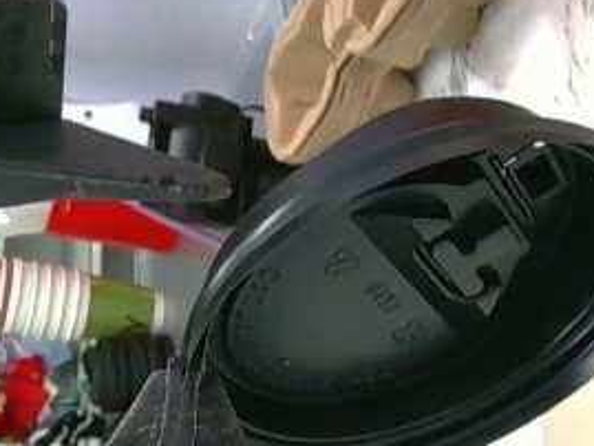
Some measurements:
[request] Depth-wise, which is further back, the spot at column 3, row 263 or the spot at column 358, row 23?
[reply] The spot at column 3, row 263.
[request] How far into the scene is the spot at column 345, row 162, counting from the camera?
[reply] About 132 mm.
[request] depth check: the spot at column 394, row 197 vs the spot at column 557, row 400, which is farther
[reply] The spot at column 557, row 400.
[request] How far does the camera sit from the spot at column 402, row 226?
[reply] About 155 mm.
